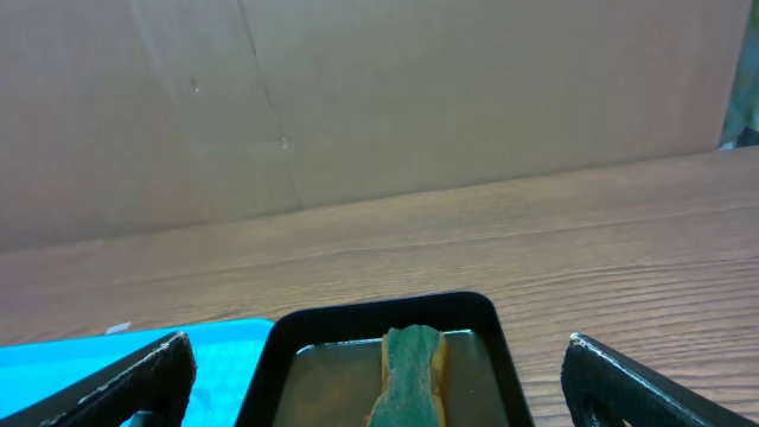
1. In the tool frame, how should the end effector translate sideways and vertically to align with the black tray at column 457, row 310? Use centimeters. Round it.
7 centimetres to the right, then 14 centimetres down.
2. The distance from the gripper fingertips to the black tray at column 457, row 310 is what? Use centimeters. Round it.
Approximately 25 centimetres.
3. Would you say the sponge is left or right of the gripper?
Right.
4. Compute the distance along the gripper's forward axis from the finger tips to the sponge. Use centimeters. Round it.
Approximately 15 centimetres.
